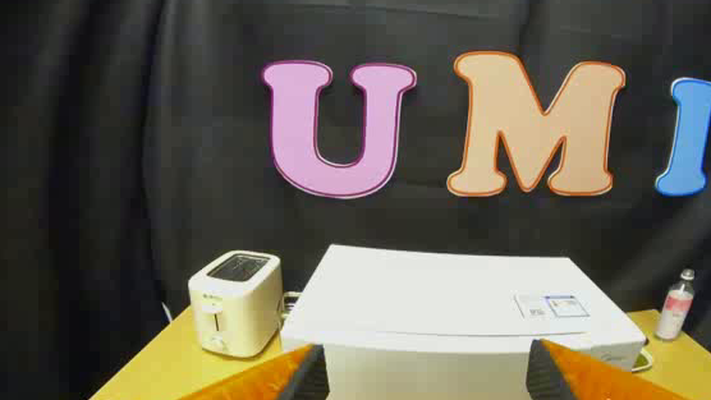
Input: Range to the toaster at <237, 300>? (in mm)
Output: about 638 millimetres
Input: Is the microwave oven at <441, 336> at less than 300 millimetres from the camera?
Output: no
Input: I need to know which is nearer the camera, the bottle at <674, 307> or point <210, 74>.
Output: the bottle at <674, 307>
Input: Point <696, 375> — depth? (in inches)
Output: about 19.0 inches
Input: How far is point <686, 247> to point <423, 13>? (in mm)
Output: about 813 millimetres
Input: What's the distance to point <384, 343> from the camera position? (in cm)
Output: about 38.1 centimetres
